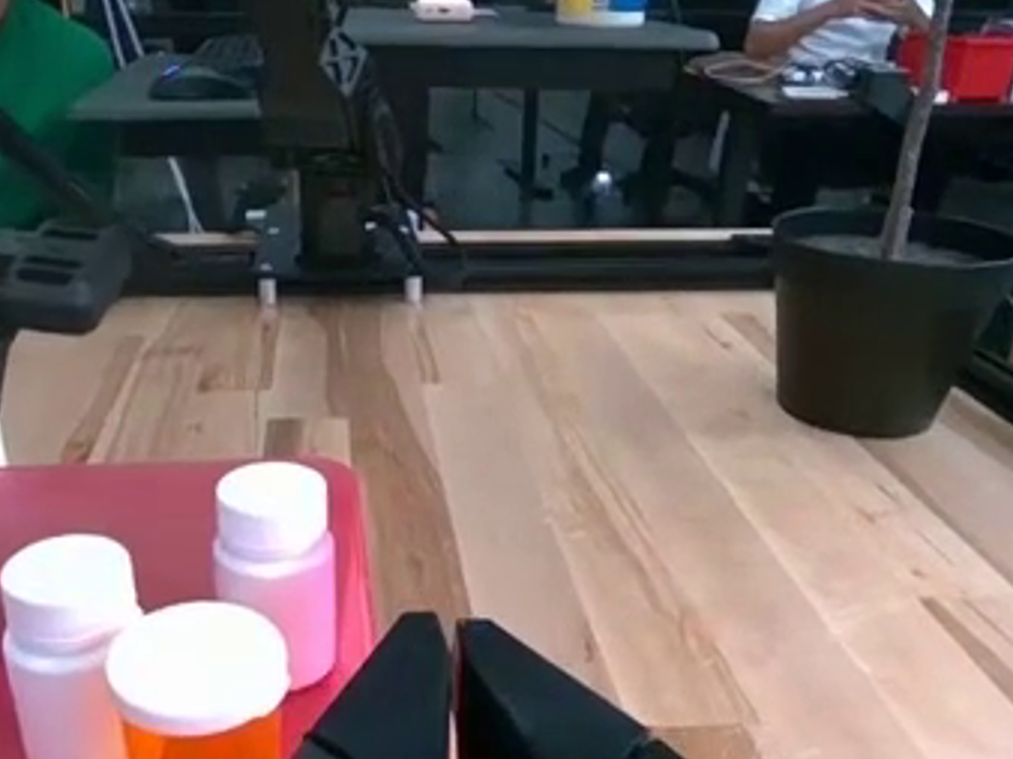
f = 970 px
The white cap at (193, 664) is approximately 4.4 centimeters in width.
